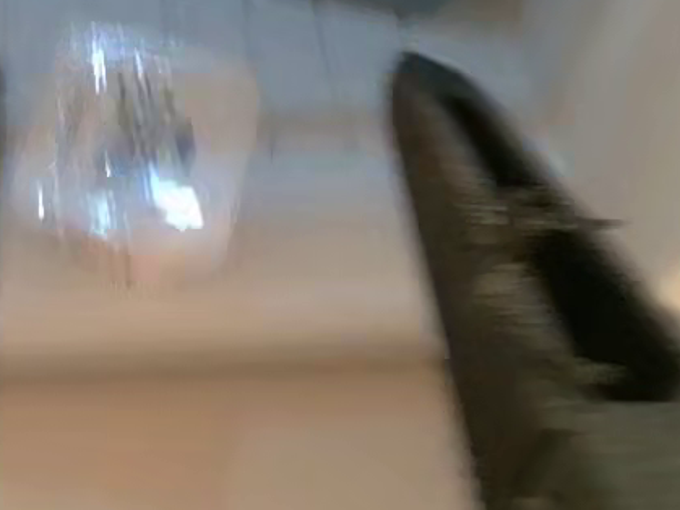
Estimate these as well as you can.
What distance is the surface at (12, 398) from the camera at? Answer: 0.367 metres
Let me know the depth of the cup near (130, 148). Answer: 0.296 metres
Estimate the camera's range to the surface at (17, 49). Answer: 0.377 metres
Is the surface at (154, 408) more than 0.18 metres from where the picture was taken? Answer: Yes
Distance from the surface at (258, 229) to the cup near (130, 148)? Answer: 0.079 metres
